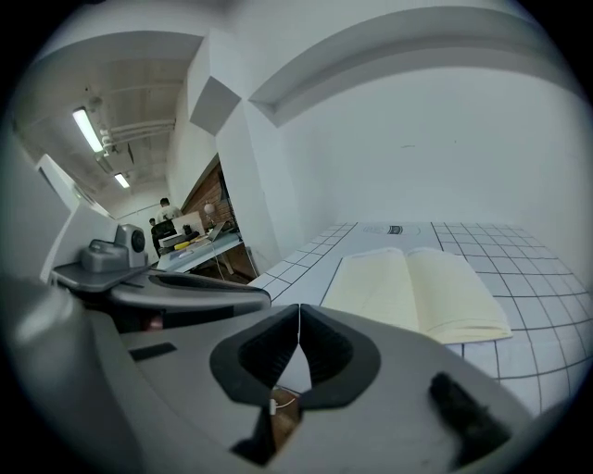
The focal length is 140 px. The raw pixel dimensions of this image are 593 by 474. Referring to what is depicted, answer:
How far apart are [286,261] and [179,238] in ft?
4.648

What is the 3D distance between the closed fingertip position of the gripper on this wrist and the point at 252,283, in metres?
0.253

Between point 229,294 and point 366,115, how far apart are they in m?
0.664

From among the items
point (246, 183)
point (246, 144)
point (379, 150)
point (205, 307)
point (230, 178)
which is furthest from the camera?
point (230, 178)

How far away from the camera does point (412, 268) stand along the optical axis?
231 mm

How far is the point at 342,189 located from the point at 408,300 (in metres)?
0.518

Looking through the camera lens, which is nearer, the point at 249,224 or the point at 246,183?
the point at 246,183

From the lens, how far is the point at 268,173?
637mm

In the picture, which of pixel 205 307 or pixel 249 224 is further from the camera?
pixel 249 224

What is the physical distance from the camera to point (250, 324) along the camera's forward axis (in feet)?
0.215

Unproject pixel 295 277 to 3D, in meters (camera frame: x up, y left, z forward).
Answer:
(-0.095, 0.007, 0.317)

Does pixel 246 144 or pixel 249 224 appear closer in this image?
pixel 246 144

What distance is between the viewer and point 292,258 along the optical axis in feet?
1.340

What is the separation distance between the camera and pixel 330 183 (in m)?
0.613

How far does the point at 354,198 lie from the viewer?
57.0cm

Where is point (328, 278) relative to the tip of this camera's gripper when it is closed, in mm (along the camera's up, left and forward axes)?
(-36, -71, 179)

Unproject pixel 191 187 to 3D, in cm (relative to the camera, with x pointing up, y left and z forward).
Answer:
(69.4, 151.0, 164.4)

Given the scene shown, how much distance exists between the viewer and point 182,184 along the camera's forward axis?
77.45 inches

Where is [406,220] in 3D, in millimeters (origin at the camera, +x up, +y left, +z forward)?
(61, -423, 465)

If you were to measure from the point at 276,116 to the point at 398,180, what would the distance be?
2.293ft

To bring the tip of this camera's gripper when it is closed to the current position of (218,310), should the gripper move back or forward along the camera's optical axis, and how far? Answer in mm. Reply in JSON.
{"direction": "back", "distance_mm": 39}

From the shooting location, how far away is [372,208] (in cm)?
53.6

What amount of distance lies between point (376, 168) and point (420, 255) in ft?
1.227

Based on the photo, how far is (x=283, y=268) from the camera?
0.368 metres

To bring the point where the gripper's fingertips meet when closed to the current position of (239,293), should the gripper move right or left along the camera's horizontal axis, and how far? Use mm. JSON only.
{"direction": "left", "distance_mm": 33}

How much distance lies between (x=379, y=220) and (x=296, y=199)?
0.440 metres

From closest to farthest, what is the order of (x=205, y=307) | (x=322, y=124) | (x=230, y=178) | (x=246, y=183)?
(x=205, y=307) → (x=322, y=124) → (x=246, y=183) → (x=230, y=178)
